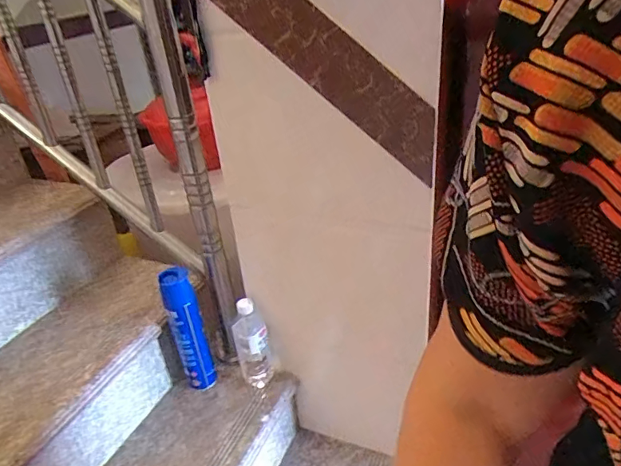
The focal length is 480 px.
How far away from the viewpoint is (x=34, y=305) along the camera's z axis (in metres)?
1.009

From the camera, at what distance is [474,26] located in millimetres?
626

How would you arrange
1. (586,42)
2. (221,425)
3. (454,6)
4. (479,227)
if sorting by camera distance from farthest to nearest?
(221,425) → (454,6) → (479,227) → (586,42)

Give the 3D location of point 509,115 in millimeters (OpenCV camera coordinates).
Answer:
(81, -48, 195)

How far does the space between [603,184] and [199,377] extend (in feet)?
3.242

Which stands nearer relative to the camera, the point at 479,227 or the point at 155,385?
the point at 479,227

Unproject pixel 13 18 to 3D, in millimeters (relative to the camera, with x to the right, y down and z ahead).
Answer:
(-567, -410, 915)

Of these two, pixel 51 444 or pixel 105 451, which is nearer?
pixel 51 444

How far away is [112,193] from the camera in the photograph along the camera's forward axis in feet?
3.522

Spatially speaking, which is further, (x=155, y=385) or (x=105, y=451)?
(x=155, y=385)

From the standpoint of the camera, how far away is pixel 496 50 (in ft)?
0.632

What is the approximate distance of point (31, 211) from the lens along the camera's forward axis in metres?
1.051

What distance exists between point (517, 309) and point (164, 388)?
0.940 m

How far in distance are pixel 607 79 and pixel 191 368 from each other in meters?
0.993

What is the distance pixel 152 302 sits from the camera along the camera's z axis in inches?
40.83

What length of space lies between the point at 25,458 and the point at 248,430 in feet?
1.273

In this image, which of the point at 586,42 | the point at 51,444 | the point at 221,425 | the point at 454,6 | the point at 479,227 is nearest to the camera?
the point at 586,42

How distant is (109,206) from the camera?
3.543ft

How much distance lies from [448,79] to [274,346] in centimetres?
66.4

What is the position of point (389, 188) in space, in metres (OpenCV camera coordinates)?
(0.168, -0.094, 1.014)

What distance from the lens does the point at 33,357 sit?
0.912m

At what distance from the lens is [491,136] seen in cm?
20.3

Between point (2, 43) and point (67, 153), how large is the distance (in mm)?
245
